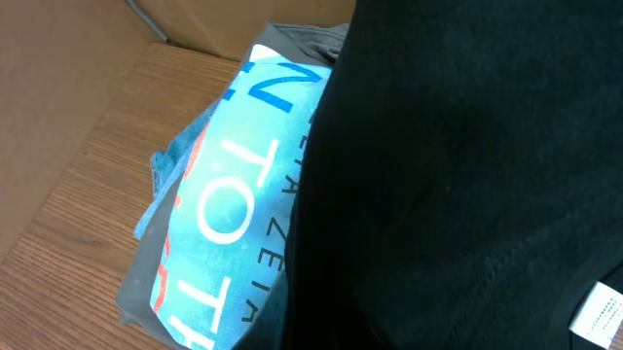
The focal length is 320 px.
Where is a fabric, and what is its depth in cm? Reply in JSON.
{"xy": [221, 263], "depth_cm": 16.4}
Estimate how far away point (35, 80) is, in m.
0.328
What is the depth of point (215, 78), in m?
0.394
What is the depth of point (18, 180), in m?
0.342
